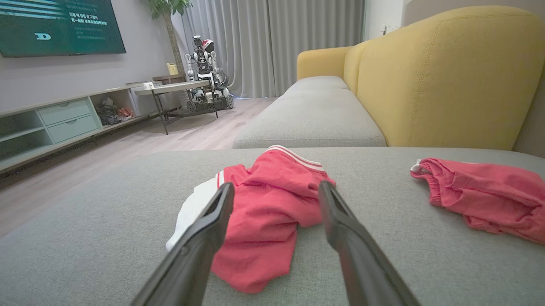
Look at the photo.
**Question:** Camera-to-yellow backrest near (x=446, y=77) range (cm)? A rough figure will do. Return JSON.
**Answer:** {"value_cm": 52}

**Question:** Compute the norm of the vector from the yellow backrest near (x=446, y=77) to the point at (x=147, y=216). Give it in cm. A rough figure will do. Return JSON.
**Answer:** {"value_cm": 75}

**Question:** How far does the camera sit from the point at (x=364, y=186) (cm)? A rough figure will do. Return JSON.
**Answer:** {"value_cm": 35}

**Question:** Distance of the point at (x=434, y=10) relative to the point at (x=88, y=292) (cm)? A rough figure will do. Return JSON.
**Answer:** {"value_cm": 174}

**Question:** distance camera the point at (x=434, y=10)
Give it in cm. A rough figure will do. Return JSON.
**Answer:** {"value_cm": 110}

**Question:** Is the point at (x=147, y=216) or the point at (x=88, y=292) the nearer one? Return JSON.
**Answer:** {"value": "point at (x=88, y=292)"}

